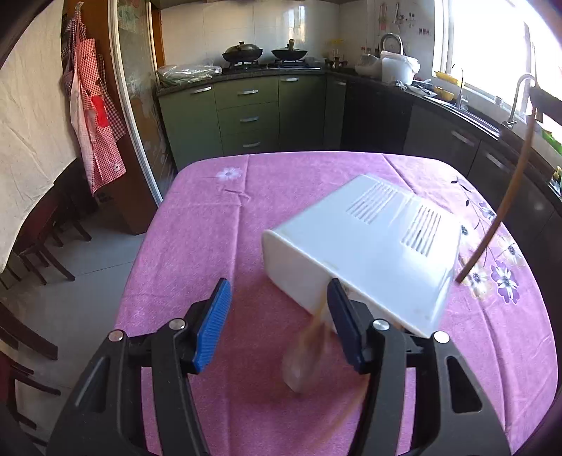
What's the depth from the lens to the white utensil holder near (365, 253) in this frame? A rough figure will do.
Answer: 13 cm
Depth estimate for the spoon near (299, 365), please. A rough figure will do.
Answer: 14 cm
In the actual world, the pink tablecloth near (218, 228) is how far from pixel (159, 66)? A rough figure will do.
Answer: 193 cm
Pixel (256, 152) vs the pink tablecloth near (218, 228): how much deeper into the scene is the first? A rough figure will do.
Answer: 147 cm
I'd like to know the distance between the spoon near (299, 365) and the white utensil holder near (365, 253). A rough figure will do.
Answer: 10 cm
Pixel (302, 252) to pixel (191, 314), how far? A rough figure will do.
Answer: 8 cm
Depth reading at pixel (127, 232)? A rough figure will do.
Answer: 127 cm
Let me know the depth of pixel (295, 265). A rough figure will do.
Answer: 15 cm
